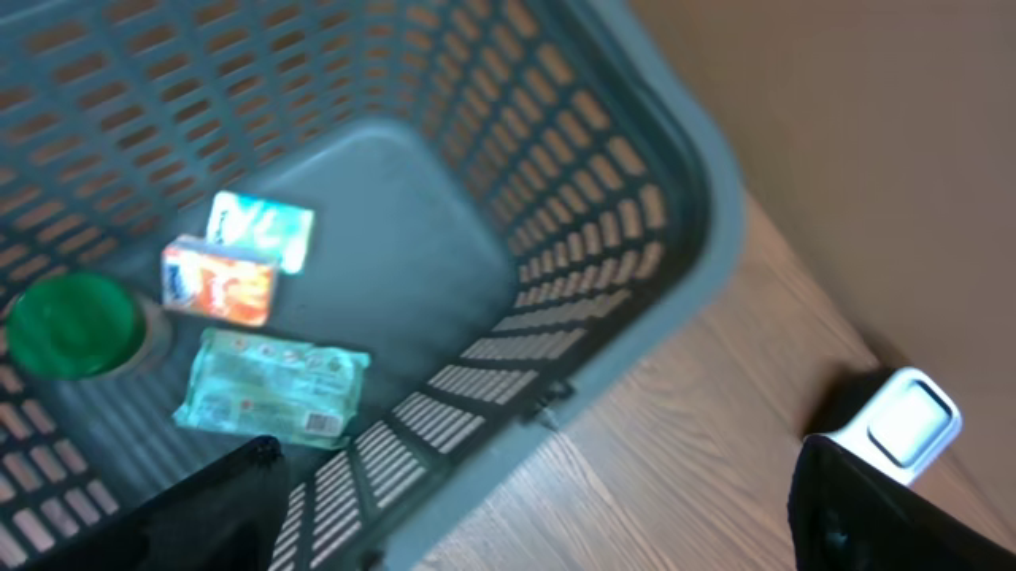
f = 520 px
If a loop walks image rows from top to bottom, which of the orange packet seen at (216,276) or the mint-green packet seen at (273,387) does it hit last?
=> The mint-green packet.
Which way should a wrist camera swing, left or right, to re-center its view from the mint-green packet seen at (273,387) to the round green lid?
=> Left.
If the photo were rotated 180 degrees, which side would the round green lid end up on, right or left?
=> Right.
